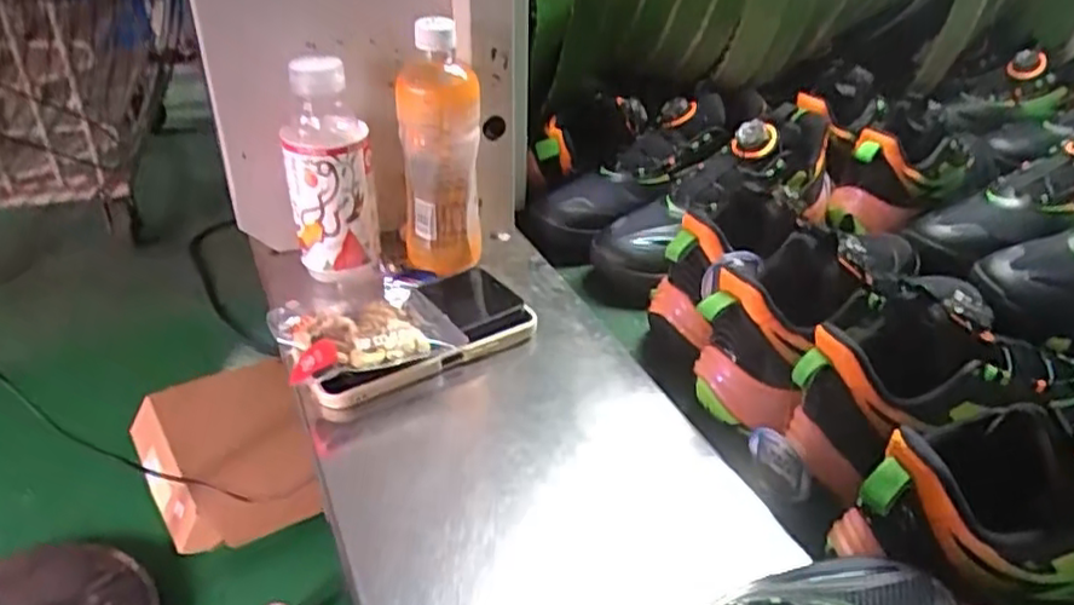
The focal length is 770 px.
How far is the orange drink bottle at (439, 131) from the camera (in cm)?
63.0
